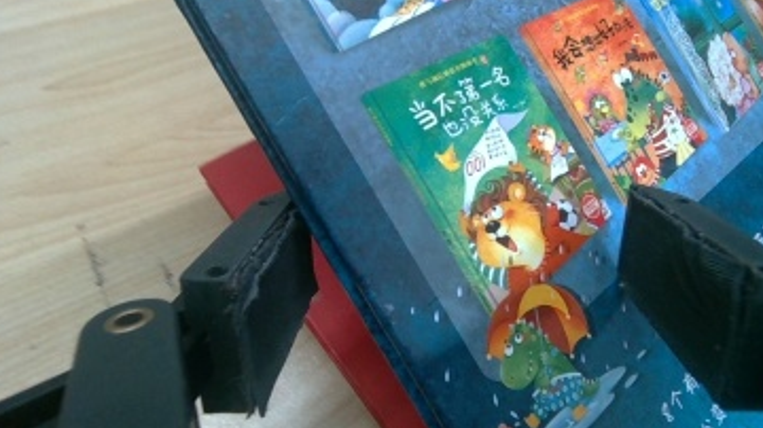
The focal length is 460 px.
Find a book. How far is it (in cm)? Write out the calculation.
Position in the image: (598, 58)
Opposite edges: (568, 5), (669, 177)
Size in the image = sqrt((669 - 568)**2 + (177 - 5)**2) = 199 px
Physical size ~ 5.1 cm
Distance from the camera = focal length * physical size / size in the image = 460 * 5.1 / 199 = 11.8 cm
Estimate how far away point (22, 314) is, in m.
0.159
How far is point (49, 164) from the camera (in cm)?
19.1
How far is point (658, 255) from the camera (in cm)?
8.5
